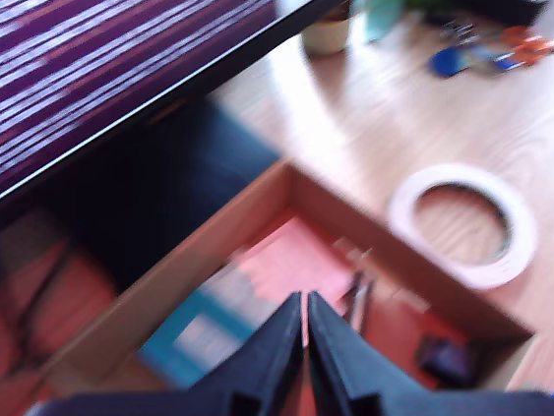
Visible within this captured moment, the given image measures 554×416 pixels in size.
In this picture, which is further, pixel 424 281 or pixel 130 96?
pixel 424 281

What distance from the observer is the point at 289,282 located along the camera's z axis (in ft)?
1.105

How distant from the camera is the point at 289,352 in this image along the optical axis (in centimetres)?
9.8

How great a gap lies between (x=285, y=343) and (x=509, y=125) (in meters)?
0.410

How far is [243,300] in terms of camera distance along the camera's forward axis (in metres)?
0.329

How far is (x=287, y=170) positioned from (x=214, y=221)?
0.070 meters

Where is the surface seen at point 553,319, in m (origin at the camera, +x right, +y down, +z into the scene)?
(0.205, 0.083, 0.324)

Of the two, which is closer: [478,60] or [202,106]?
[202,106]

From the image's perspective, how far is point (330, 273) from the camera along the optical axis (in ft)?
1.117

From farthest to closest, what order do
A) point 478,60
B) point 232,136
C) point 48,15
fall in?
point 478,60 > point 232,136 > point 48,15

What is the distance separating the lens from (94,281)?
0.341m

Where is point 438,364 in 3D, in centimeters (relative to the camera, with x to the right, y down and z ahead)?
(10.5, 10.2, 28.6)

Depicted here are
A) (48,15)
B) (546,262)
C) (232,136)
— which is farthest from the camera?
(232,136)

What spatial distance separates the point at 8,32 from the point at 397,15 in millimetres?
435

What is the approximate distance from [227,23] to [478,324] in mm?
252

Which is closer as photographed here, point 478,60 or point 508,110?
point 508,110

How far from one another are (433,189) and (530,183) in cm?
9.0

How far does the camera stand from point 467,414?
2.05 inches

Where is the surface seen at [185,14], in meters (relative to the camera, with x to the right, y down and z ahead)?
(-0.050, -0.107, 0.250)

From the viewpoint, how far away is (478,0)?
501 millimetres

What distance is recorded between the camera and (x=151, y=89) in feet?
0.853

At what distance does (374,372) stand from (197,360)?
245 mm

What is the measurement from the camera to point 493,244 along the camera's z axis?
356mm
